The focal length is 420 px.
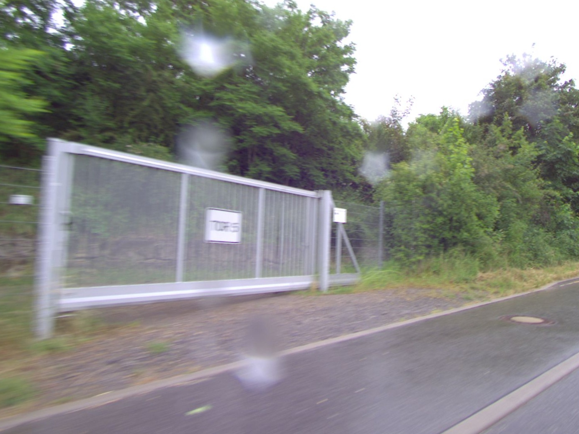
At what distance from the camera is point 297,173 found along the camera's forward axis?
658 inches

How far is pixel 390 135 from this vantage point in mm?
23430

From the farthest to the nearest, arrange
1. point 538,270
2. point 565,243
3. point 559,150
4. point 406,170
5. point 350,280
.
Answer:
point 559,150 > point 565,243 > point 538,270 > point 406,170 > point 350,280

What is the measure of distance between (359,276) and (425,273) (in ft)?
6.04

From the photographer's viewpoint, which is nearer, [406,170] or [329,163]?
[406,170]

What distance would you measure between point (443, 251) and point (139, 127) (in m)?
9.74

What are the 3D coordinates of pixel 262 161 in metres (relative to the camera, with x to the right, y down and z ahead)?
(-0.96, -1.97, 15.36)

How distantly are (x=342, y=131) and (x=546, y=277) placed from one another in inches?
310

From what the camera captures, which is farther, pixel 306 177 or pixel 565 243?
pixel 306 177

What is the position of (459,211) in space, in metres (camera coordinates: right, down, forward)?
(4.49, -0.14, 10.78)

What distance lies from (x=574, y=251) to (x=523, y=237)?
3913 mm

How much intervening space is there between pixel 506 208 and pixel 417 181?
11.1 ft

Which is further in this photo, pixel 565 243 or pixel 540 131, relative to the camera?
pixel 540 131

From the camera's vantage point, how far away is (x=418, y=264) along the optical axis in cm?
1060

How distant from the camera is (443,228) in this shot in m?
10.9

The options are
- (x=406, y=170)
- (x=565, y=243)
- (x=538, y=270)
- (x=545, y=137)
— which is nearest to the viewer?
(x=406, y=170)

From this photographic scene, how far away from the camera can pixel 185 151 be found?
14.9 meters

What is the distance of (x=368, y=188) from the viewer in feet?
61.6

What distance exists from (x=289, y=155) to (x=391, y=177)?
5776 millimetres

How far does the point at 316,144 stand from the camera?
15902 millimetres

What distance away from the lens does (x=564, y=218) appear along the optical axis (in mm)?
14456

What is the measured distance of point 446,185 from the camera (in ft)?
36.3

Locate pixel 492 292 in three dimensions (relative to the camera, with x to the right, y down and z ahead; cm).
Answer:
(427, 154, 858)
